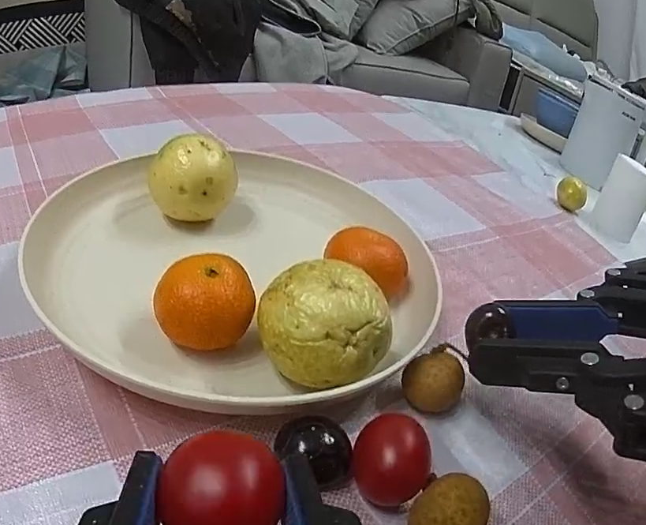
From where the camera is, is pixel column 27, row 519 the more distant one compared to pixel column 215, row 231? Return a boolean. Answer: False
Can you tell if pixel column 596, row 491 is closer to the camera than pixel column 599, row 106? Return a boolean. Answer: True
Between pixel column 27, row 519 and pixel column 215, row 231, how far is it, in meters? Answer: 0.179 m.
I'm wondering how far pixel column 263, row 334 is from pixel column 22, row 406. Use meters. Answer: 0.095 m.
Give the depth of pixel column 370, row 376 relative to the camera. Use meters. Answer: 0.182 m.
